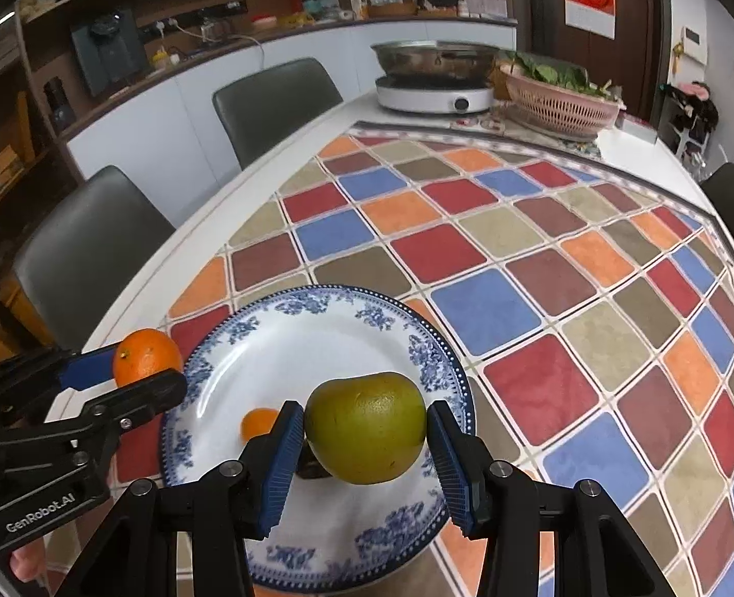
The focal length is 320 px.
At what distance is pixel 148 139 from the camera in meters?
0.667

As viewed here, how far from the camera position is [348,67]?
4.461 ft

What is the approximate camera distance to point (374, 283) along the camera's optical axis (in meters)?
0.269

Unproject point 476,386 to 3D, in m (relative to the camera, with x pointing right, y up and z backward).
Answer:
(0.073, -0.058, -0.197)

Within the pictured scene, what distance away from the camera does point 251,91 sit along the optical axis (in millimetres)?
620

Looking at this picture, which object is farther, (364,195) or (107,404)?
(364,195)

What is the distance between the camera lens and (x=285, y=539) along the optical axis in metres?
0.141

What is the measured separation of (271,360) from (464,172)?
32.6 cm

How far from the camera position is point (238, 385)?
0.216 m

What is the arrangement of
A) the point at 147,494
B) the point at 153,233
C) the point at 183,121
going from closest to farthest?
the point at 147,494
the point at 153,233
the point at 183,121

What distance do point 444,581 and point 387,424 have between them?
11.7cm

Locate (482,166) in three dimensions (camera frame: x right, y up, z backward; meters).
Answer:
(0.156, 0.180, -0.386)

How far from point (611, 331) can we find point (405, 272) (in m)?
0.186

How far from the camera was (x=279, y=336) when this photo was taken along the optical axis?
23.8 cm

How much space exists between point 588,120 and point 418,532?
611 mm

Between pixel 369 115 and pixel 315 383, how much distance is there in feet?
1.879

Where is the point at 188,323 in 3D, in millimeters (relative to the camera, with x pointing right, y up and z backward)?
(-171, -21, -270)

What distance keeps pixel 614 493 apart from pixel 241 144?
0.827m

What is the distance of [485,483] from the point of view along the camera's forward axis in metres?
0.070

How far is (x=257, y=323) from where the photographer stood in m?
0.244

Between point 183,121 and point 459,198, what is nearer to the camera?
point 459,198

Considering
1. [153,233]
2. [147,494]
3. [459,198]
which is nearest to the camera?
[147,494]

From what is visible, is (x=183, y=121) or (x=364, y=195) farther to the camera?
(x=183, y=121)
